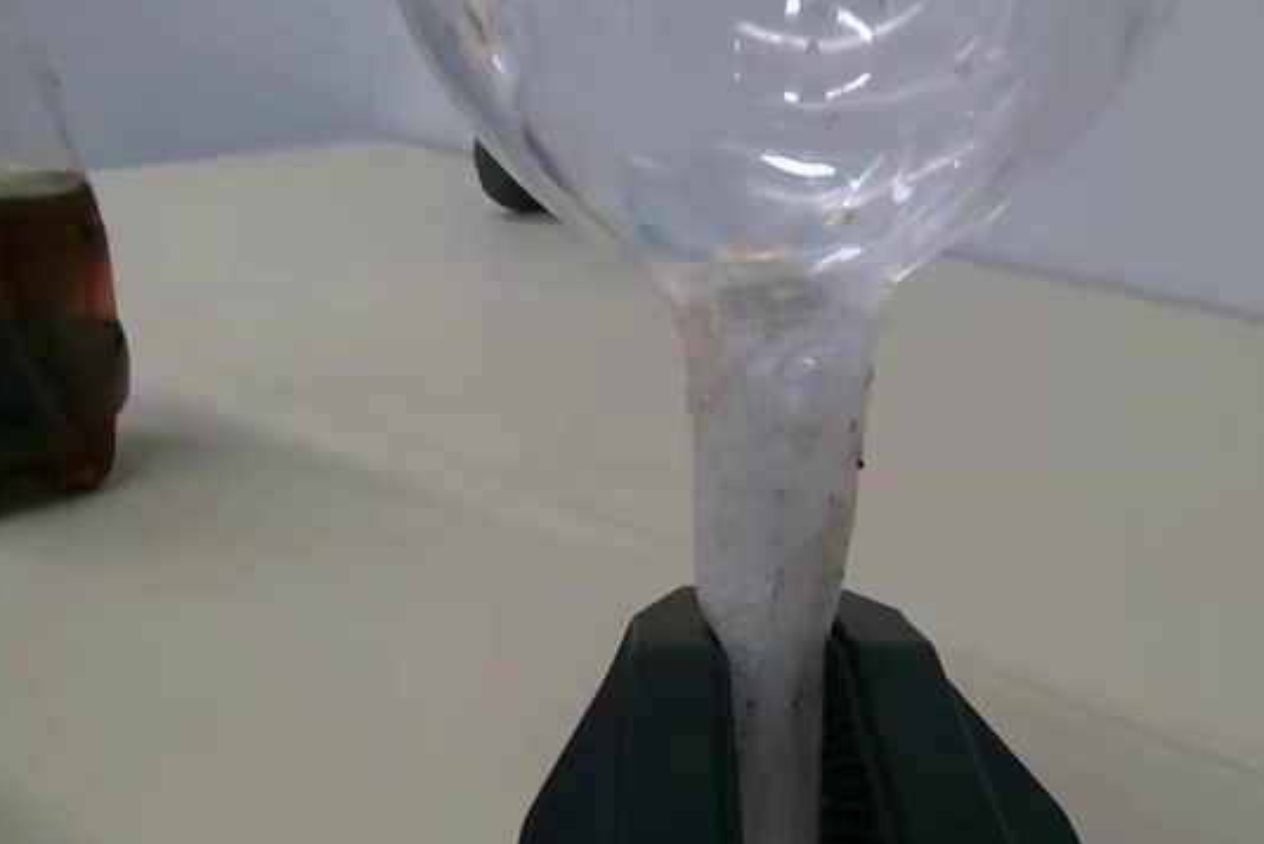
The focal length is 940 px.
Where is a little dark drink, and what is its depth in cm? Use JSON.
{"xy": [8, 317], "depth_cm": 21.2}
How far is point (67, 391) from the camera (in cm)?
22.7
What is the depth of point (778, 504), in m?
0.075
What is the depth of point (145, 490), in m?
0.262
